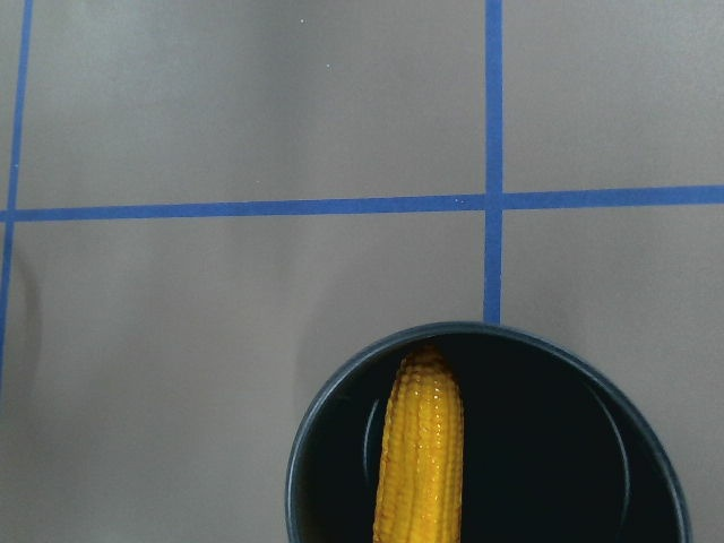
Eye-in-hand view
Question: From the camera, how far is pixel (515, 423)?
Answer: Looks like 0.301 m.

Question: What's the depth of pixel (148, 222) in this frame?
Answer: The depth is 0.398 m.

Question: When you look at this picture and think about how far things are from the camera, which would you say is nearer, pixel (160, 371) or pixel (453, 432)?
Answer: That would be pixel (453, 432).

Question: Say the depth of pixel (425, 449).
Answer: 0.278 m.

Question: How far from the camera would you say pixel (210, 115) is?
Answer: Maybe 0.387 m.

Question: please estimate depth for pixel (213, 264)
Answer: Close to 0.378 m.

